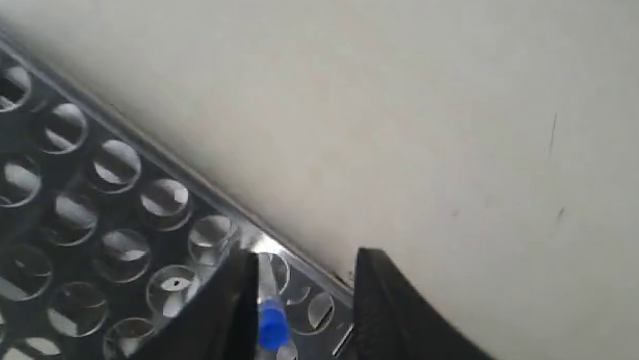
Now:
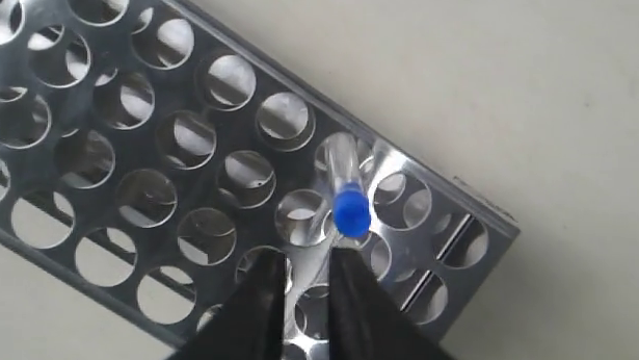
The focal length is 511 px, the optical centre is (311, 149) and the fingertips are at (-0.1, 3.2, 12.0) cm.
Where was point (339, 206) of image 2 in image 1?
[262, 322]
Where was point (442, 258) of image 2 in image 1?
[337, 353]
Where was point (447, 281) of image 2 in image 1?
out of view
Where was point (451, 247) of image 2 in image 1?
[346, 342]
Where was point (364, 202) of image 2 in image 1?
[283, 318]
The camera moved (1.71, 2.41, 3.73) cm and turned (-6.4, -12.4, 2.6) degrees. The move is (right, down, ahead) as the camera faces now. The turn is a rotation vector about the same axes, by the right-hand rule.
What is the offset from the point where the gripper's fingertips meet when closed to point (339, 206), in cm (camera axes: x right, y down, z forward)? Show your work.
Same point in image 1: (262, 322)
Lens distortion: small
With the camera's turn undone = (262, 322) rotated by (6.4, 12.4, -2.6) degrees = (379, 260)
Parallax in y = 260 − 206 = 54 px
Pixels from centre = 260 − 149 = 111 px
Depth = (focal length × move down − pixels from centre × move ahead) ÷ parallax = (511 × 2.41 − 111 × 3.73) ÷ 54 = (1231.51 − 414.03) ÷ 54 = 817.48 ÷ 54 = 15.1 cm
Right of the camera = (x − centre x) × depth ÷ focal length = (339 − 311) × 15.1 ÷ 511 = 0.8 cm
Down from the camera = (y − centre y) × depth ÷ focal length = (206 − 149) × 15.1 ÷ 511 = 1.7 cm
Offset = (right, down, depth) − fingertips = (0.8, 1.7, 15.1) − (-0.1, 3.2, 12.0) = (0.9, -1.5, 3.1) cm
Is that point where the fingertips would close? no
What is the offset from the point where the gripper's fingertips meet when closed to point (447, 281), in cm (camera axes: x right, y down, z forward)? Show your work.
Same point in image 1: out of view, so can't triangulate
Depth ≈ 19.3 cm
Right of the camera = (x − centre x) × depth ÷ focal length = (447 − 311) × 19.3 ÷ 511 = 5.1 cm
Down from the camera = (y − centre y) × depth ÷ focal length = (281 − 149) × 19.3 ÷ 511 = 5.0 cm
Offset = (right, down, depth) − fingertips = (5.1, 5.0, 19.3) − (-0.1, 3.2, 12.0) = (5.2, 1.8, 7.3) cm
Is that point where the fingertips would close? no
